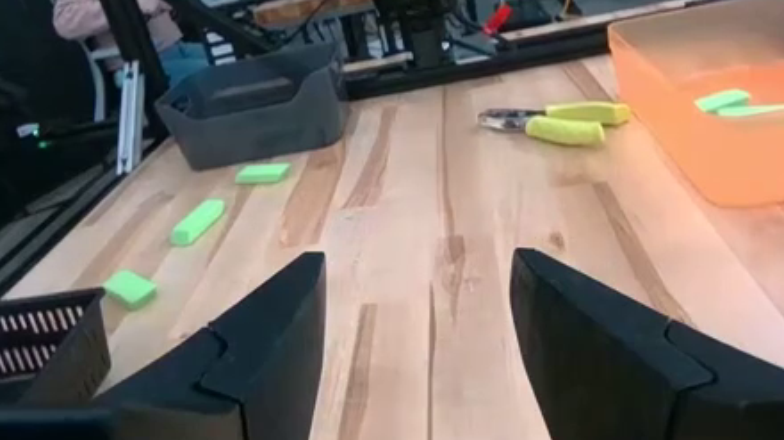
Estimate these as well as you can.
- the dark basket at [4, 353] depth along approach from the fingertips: 21.2 centimetres
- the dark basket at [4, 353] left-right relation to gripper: left
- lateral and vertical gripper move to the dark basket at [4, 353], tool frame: left 24.9 centimetres; down 17.3 centimetres
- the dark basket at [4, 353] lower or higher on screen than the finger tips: lower
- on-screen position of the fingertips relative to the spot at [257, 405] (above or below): above
